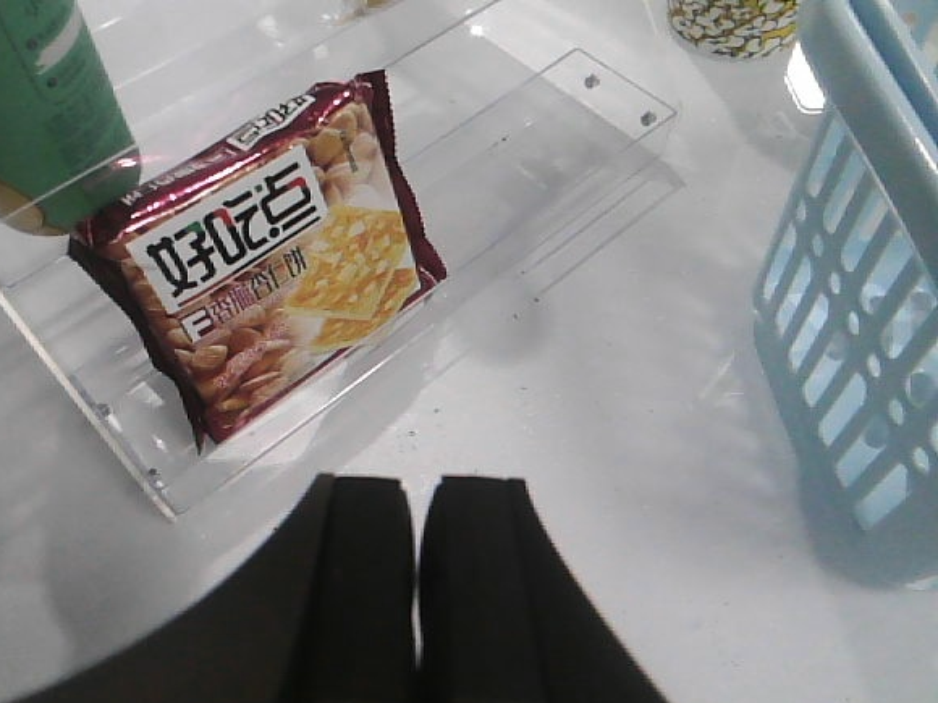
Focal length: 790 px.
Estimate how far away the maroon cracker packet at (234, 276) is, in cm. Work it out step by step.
Real size ≈ 13.4 cm
Edge pixels: (142, 338), (400, 166)
Size in pixels = √((400 - 142)² + (338 - 166)²) = 310 px
Depth = focal length · real size / size in pixels = 790 · 13.4 / 310 = 34.1 cm
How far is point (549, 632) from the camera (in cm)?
8.0
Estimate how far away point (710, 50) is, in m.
0.520
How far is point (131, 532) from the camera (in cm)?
36.2
